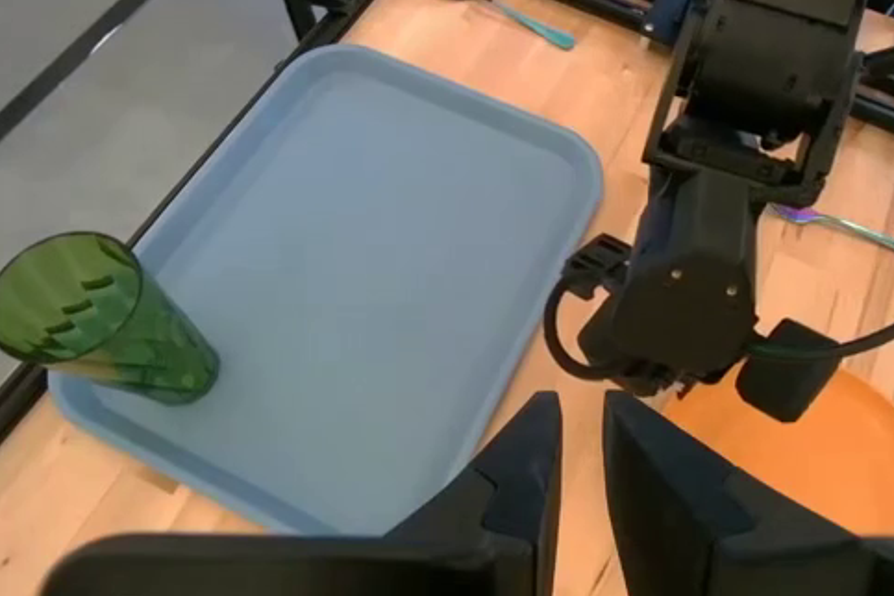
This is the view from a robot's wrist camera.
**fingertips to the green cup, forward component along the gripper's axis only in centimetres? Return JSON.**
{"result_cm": 29.4}

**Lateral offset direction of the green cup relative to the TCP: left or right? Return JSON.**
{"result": "left"}

